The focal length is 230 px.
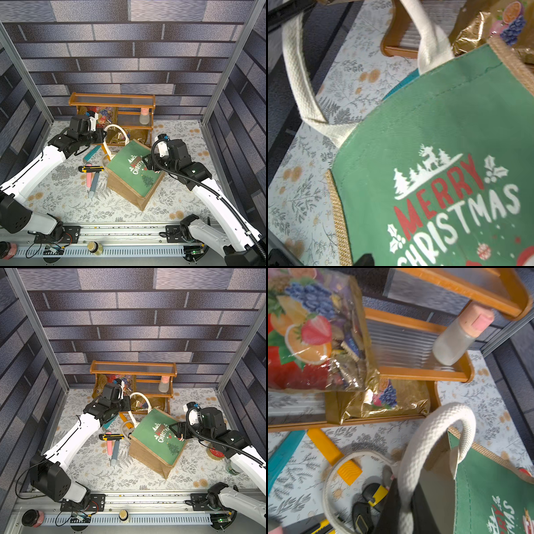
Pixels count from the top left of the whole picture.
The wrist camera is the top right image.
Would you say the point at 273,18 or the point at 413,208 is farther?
the point at 273,18

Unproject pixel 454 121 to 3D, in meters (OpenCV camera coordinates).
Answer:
(0.047, -0.009, 0.192)

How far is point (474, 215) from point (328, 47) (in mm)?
773

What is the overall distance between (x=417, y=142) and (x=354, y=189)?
0.08 m

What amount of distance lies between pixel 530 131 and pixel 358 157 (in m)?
0.16

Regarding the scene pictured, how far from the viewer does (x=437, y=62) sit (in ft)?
0.69

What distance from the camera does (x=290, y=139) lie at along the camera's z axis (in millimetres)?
800

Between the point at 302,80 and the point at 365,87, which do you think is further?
the point at 365,87

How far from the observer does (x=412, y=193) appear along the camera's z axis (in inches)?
7.51

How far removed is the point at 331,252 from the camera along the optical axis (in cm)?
49.3

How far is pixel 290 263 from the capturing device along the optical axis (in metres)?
0.55

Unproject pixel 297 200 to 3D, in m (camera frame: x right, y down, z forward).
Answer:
(-0.234, 0.150, 0.621)

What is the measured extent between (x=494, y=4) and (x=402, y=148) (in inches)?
12.41

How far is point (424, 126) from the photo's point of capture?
20.3 cm

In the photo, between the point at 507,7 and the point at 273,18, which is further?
the point at 507,7

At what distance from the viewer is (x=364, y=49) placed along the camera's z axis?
689 mm

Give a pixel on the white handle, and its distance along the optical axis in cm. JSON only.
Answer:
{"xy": [296, 72], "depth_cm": 23.7}

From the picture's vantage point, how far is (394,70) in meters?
0.58
